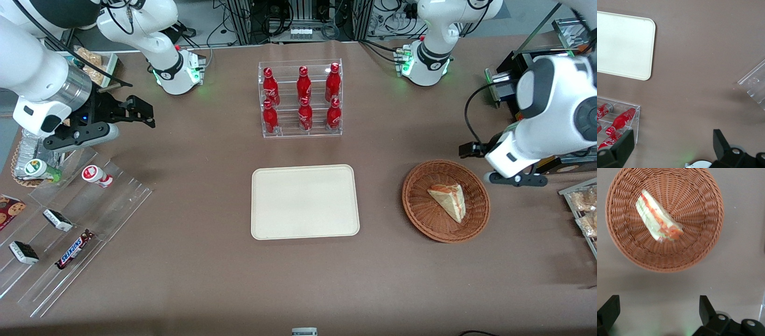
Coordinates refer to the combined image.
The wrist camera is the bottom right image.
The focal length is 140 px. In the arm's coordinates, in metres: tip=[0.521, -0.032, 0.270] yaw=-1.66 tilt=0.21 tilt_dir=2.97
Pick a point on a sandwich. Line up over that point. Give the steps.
Sandwich: pixel (658, 220)
Going straight down, the gripper lands at: (667, 240)
Offset right in the picture ≈ -0.014 m
Offset up in the picture ≈ 0.069 m
Picture right, in the arm's axes = (cos(yaw), sin(yaw)) = (cos(-1.66), sin(-1.66)) = (-0.089, -0.996)
Picture up, in the arm's axes = (-sin(yaw), cos(yaw)) = (0.996, -0.089)
Move = offset right × picture right + offset up × picture up = -0.014 × (-0.089, -0.996) + 0.069 × (0.996, -0.089) = (0.070, 0.008) m
New position = tip + move = (0.521, -0.032) + (0.070, 0.008) = (0.591, -0.024) m
Length of the move = √(0.070² + 0.008²) = 0.070 m
Lined up to begin with (within 0.02 m)? 0.070 ≥ 0.02, so no
